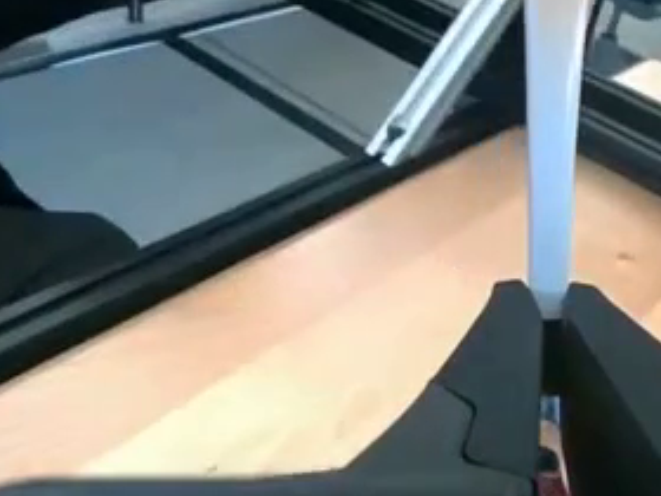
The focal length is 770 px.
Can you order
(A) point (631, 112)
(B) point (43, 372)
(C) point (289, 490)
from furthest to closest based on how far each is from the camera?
(A) point (631, 112) > (B) point (43, 372) > (C) point (289, 490)

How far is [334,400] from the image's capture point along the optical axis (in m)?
0.235

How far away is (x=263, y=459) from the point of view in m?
0.222

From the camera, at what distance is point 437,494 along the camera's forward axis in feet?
0.116

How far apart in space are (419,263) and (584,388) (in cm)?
20.3

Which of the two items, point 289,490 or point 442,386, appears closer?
point 289,490

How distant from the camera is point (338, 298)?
26.5 centimetres

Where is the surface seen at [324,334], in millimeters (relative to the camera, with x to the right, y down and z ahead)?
(-1, 27, 253)

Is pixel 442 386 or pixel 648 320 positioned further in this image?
pixel 648 320

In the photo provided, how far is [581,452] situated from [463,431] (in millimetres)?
21

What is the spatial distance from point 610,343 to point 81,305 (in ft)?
0.660

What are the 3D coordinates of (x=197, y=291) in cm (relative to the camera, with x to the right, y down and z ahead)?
(-4.3, 1.4, 26.6)

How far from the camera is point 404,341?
0.252 meters

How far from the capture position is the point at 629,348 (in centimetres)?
7.7

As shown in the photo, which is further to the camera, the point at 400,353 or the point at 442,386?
the point at 400,353

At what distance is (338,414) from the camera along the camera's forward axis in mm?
232

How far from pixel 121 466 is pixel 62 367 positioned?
0.040 m

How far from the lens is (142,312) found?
259mm

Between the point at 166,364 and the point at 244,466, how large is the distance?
0.043 meters

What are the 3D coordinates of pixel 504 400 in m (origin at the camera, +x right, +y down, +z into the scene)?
(0.016, 0.014, 0.069)

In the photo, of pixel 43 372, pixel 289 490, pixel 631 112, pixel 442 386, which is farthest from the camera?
pixel 631 112

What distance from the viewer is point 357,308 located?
10.32 inches

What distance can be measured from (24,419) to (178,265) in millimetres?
65
